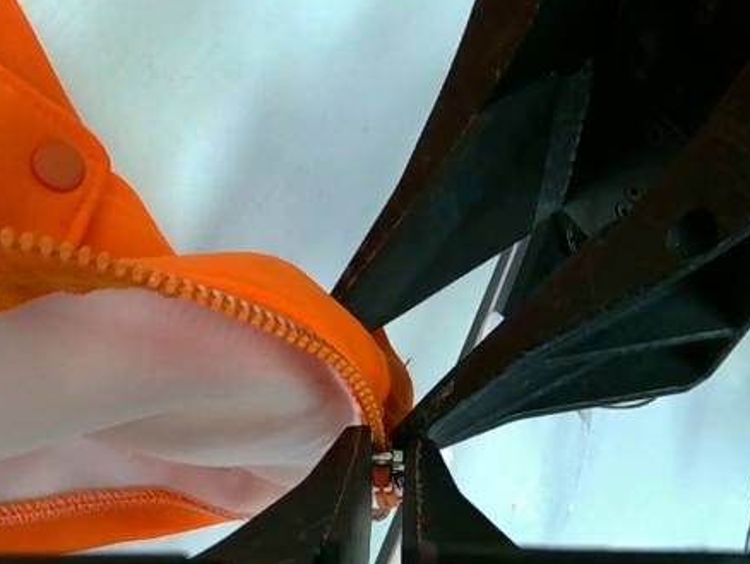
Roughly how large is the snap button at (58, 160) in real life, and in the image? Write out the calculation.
True size ≈ 1.6 cm
Opposite edges: (58, 141), (58, 191)
Size in pixels = 191 - 141 = 50 px
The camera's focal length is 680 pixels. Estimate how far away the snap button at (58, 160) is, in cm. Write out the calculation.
Distance = focal length * true size / size in pixels = 680 * 1.6 / 50 = 21.8 cm
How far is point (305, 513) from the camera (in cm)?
9.7
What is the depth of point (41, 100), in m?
0.21
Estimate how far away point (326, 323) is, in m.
0.14
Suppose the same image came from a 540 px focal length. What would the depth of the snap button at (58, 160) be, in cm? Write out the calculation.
Distance = focal length * true size / size in pixels = 540 * 1.6 / 50 = 17.3 cm
